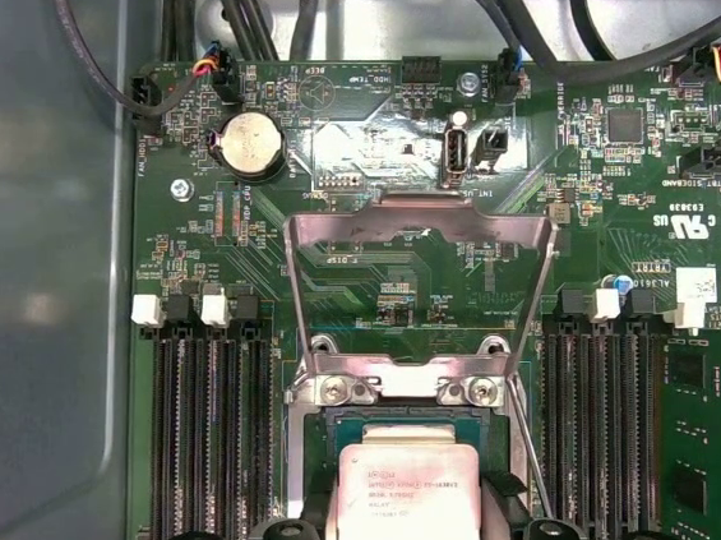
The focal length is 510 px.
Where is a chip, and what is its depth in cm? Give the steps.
Pixel: (625, 123)
Endpoints: (608, 125), (642, 125)
Size in pixels = 642 - 608 = 34 px
Actual size ≈ 1.1 cm
Depth = focal length × actual size / size in pixels = 510 × 1.1 / 34 = 16.5 cm
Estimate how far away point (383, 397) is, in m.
0.158
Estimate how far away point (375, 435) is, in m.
0.155
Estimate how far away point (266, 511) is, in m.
0.160
